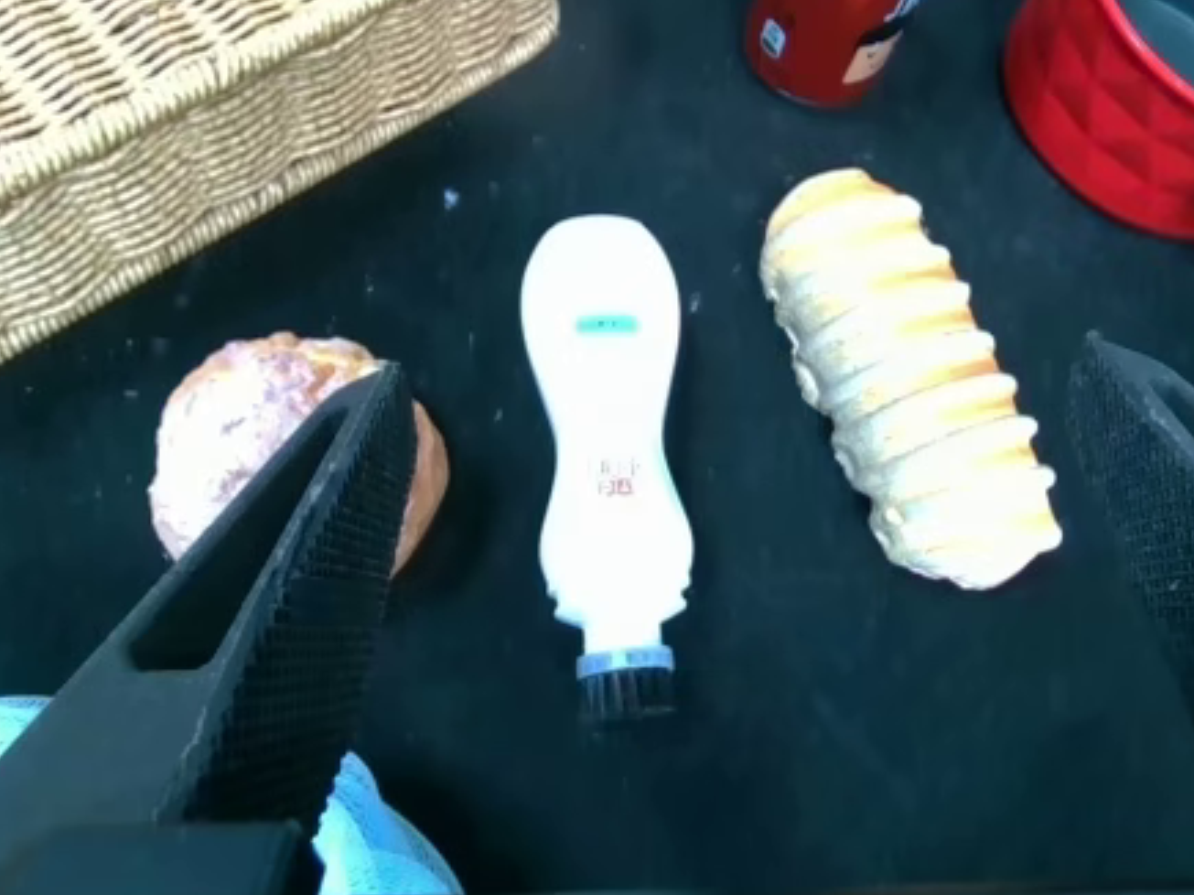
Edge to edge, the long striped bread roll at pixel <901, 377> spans 5.7 cm.
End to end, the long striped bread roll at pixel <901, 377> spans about 14.4 cm.
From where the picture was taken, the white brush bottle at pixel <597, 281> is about 26.6 cm away.
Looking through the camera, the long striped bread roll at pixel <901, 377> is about 27.4 cm away.
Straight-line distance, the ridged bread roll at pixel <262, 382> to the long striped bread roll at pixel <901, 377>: 18.1 cm.
